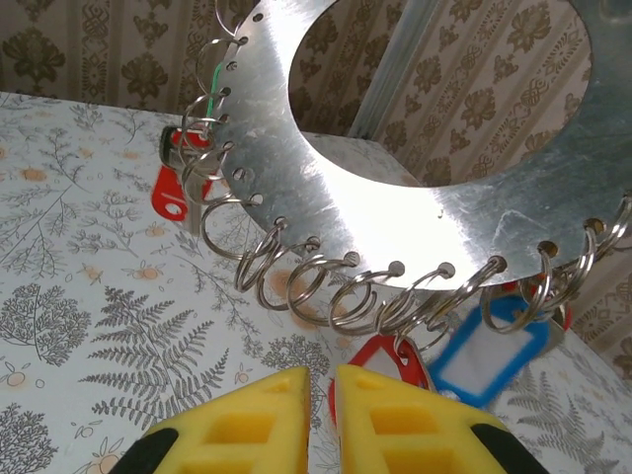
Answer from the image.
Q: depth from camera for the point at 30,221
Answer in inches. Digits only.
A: 13.1
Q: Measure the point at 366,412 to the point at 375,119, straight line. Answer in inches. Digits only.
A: 33.5
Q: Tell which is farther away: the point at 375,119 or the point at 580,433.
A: point at 375,119
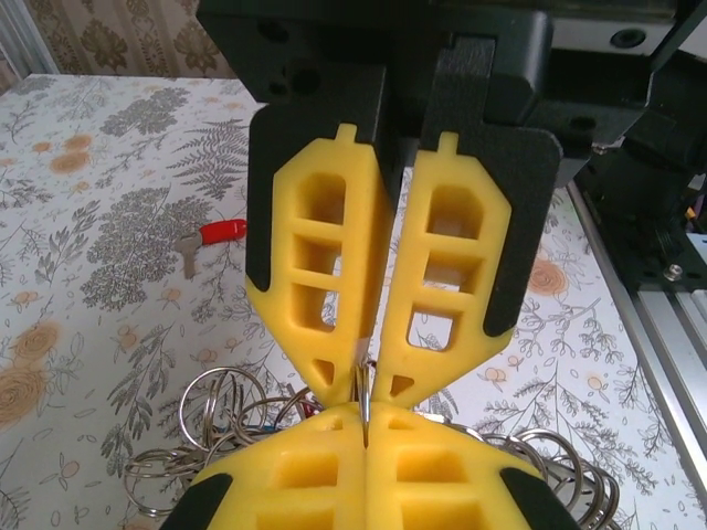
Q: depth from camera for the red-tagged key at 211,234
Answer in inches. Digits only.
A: 15.0
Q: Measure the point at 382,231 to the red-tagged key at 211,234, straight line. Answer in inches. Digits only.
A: 12.1
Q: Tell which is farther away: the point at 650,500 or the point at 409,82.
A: point at 650,500
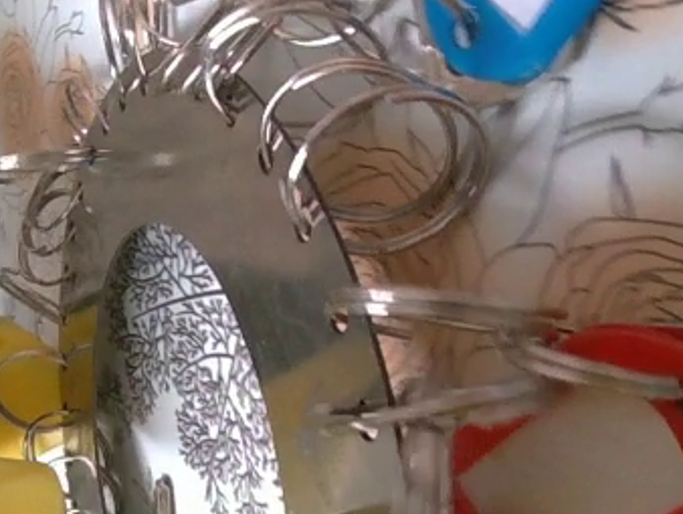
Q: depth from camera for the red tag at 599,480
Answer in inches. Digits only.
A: 3.2
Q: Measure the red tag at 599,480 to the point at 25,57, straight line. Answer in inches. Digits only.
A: 7.1
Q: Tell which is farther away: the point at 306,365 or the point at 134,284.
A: point at 134,284
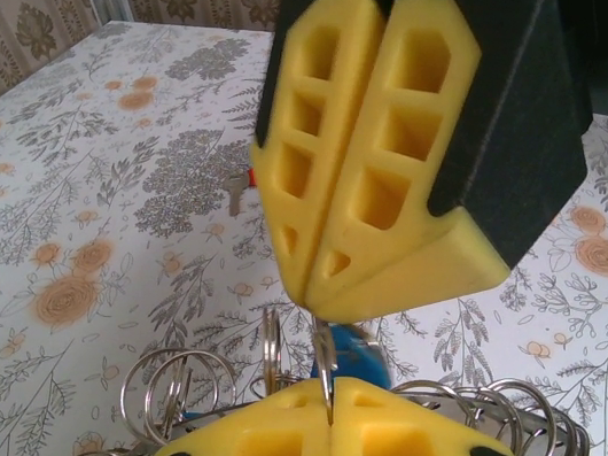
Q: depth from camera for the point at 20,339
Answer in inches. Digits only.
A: 12.1
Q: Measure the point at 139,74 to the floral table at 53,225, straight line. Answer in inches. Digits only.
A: 10.7
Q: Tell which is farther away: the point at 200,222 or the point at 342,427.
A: point at 200,222
